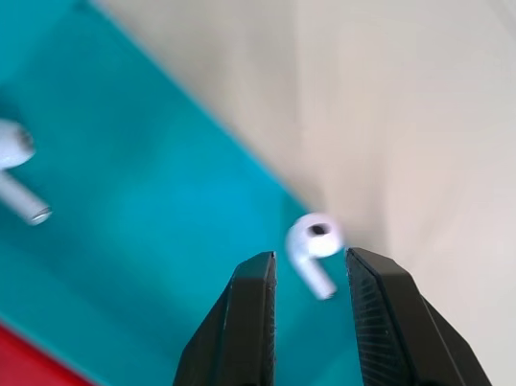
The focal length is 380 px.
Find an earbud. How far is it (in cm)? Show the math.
Position in the image: (315, 249)
Endpoints: (307, 284), (320, 213)
Span in the image = √((320 - 307)² + (284 - 213)²) = 72 px
Actual span ≈ 2.8 cm
Distance from the camera = focal length × actual span / span in the image = 380 × 2.8 / 72 = 14.8 cm
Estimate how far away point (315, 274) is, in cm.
14.3
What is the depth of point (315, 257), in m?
0.144
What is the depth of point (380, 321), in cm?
7.1
